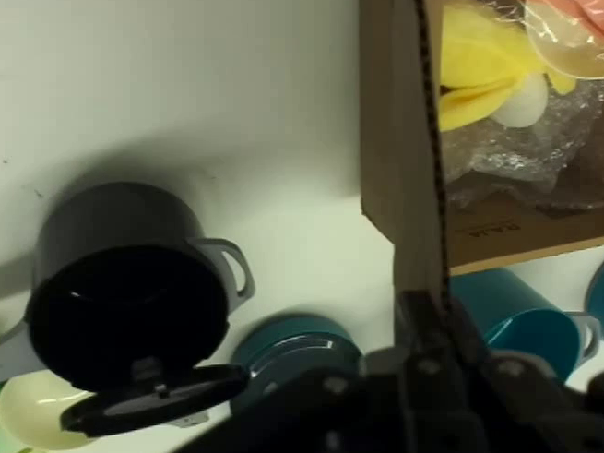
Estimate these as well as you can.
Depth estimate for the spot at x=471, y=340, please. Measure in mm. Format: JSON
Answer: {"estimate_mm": 140}
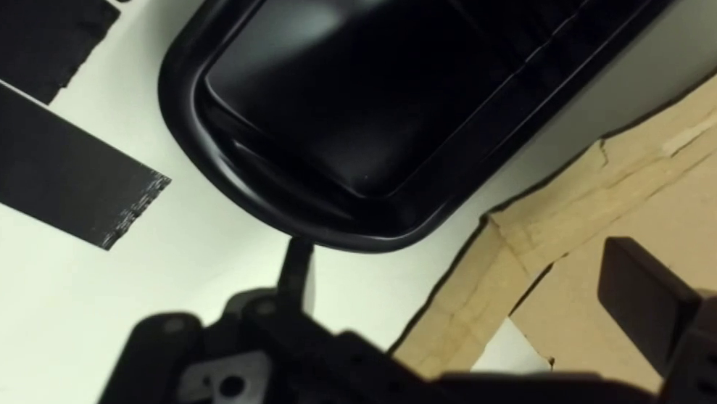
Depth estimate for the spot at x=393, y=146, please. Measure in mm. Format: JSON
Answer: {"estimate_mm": 277}
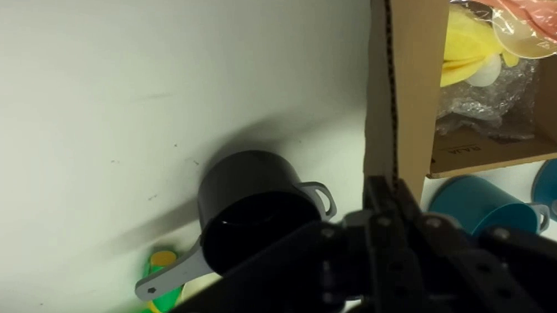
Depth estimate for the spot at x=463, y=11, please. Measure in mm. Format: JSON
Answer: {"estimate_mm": 382}
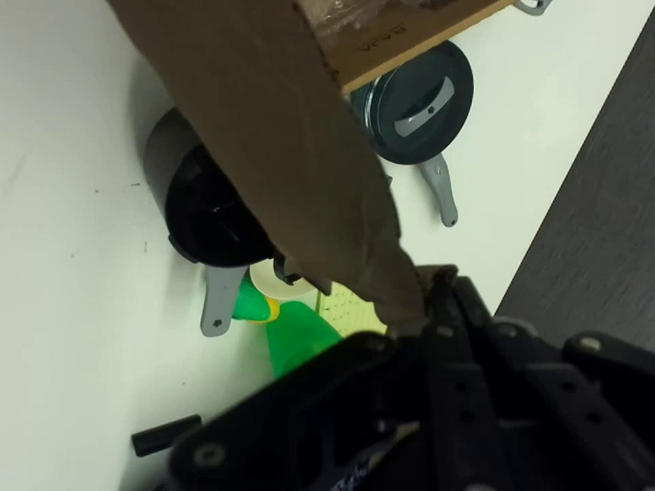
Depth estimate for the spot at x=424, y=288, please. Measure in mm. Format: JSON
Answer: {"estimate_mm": 156}
